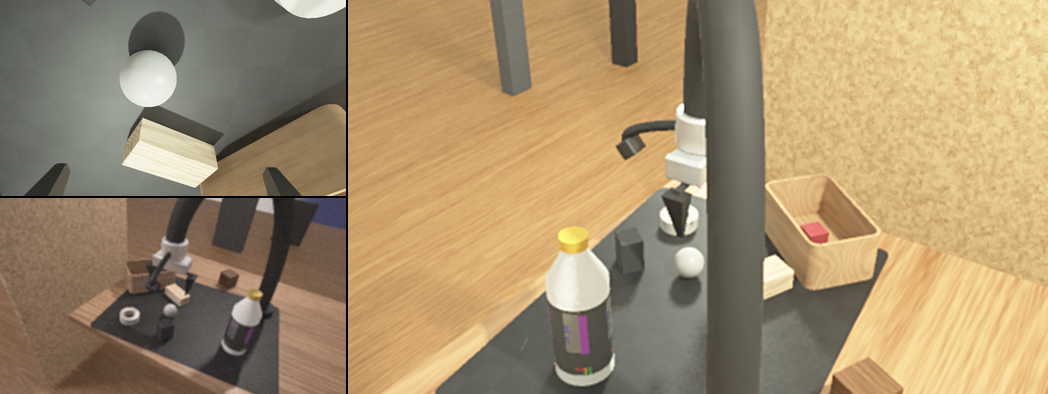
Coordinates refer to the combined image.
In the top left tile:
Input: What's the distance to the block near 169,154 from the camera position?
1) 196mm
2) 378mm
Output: 1
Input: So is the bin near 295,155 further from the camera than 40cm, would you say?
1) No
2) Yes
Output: 1
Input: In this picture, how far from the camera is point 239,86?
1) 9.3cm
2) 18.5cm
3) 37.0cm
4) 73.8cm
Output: 2
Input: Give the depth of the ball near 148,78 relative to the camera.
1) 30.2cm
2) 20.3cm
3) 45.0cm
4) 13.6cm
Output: 4
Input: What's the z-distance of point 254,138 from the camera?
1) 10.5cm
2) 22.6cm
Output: 2
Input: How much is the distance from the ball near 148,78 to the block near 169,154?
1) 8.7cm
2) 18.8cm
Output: 1
